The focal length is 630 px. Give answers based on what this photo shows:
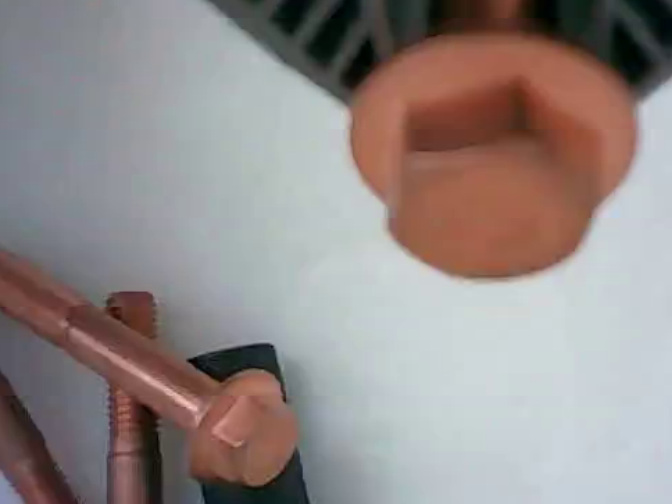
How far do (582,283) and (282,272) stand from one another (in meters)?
0.128

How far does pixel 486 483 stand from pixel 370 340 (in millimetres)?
78

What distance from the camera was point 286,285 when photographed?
0.845 feet

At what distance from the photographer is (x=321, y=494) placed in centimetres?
25.6

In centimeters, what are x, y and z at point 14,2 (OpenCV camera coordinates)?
(-12.7, -9.9, 25.0)

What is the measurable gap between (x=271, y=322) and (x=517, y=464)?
0.120 meters

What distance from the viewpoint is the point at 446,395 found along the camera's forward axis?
10.36 inches

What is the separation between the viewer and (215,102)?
25.7 centimetres

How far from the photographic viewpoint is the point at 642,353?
272 mm

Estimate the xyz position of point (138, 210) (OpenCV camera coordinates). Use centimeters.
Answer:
(-8.0, -1.7, 25.3)

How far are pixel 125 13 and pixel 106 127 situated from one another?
0.046 meters

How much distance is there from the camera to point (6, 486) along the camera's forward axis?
0.800ft

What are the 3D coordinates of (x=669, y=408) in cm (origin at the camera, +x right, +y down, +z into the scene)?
(14.4, 6.8, 27.2)

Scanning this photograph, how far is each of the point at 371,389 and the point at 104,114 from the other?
156 mm

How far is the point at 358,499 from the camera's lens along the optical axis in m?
0.258

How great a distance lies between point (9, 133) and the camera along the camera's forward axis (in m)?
0.249

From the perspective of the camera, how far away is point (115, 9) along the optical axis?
9.98 inches
